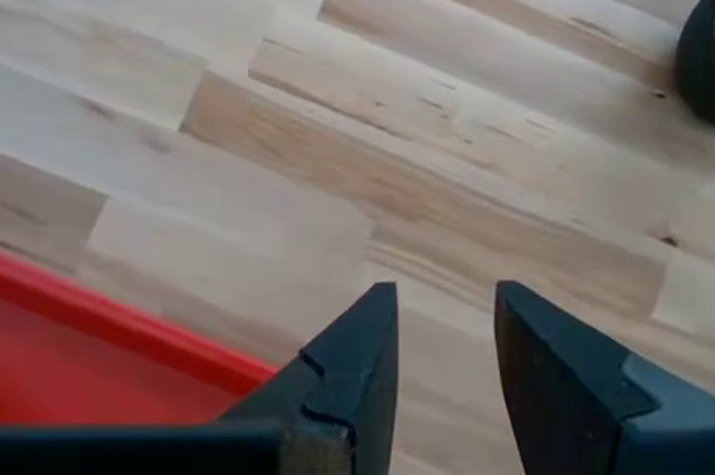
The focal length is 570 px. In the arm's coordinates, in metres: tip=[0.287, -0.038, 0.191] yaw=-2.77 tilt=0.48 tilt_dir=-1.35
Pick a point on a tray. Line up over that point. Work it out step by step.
Tray: pixel (21, 351)
Going straight down, the gripper lands at: (387, 287)
Gap right in the image ≈ -0.184 m
Gap up in the image ≈ -0.032 m
Image right, in the arm's axes = (cos(yaw), sin(yaw)) = (cos(-2.77), sin(-2.77)) = (-0.932, -0.363)
Image up, in the arm's axes = (-sin(yaw), cos(yaw)) = (0.363, -0.932)
Move = gap right · image right + gap up · image up = -0.184 · (-0.932, -0.363) + (-0.032) · (0.363, -0.932) = (0.160, 0.097) m
Target = tip + move = (0.287, -0.038) + (0.160, 0.097) = (0.447, 0.059) m
Distance to move = √(0.160² + 0.097²) = 0.187 m
Lined up already (within 0.02 m)? 0.187 ≥ 0.02, so no
